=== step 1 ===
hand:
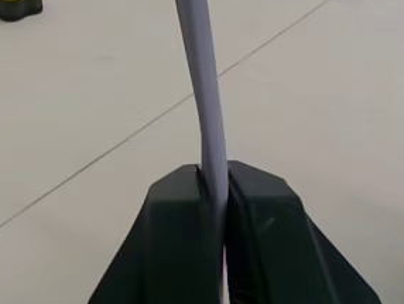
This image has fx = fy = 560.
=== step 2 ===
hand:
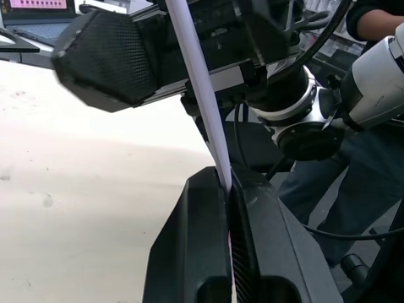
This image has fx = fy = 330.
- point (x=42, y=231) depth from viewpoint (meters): 0.279
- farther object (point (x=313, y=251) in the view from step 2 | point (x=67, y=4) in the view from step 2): point (x=67, y=4) in the view from step 2
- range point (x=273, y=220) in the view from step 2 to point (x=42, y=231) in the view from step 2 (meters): 0.265
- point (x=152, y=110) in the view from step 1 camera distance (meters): 0.339
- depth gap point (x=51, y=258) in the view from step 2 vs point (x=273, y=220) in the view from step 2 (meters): 0.188
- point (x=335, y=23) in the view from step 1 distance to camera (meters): 0.478
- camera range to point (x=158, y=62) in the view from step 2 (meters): 0.138
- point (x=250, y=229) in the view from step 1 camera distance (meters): 0.073
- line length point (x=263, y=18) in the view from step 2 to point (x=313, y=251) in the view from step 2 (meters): 0.075
